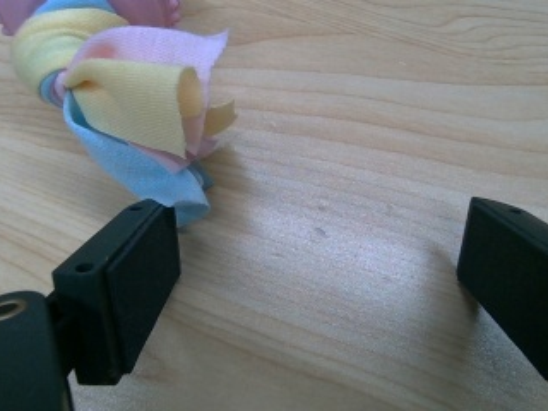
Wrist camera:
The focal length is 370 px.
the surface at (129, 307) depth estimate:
0.066 m
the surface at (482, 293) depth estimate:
0.082 m
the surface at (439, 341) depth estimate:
0.093 m
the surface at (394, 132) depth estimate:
0.124 m
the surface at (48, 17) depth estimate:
0.092 m
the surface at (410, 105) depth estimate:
0.129 m
